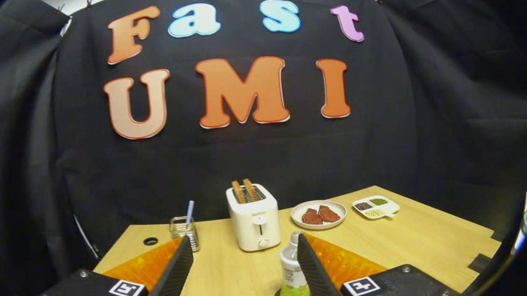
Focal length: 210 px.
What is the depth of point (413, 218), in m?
0.506
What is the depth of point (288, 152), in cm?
80.5
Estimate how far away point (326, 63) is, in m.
0.805
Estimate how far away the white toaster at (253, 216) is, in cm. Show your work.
True span ≈ 12.4 cm
Endpoints: (231, 221), (278, 212)
Apparent span = √((278 - 231)² + (221 - 212)²) = 48 px
Distance from the camera = focal length · true span / apparent span = 210 · 12.4 / 48 = 54.2 cm
